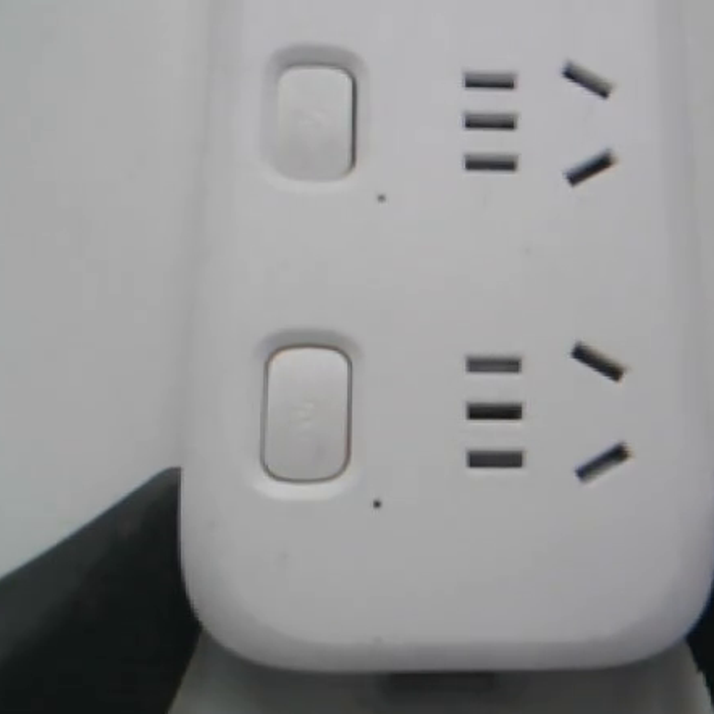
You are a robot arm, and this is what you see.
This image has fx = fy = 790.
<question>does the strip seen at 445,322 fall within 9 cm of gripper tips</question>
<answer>yes</answer>
